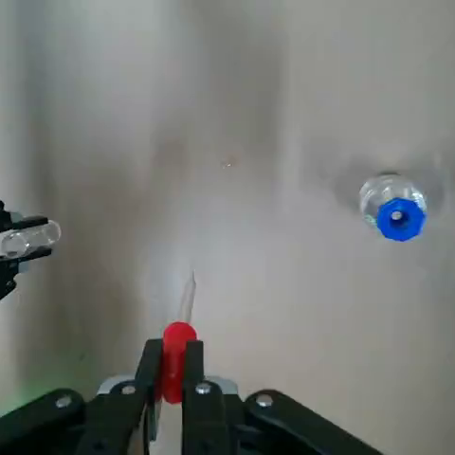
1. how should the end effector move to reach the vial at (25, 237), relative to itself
Left: 6.6 inches, up: 0.8 inches, forward: 8.7 inches.
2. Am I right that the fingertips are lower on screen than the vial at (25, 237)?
Yes.
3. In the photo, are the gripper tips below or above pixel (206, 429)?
Above.
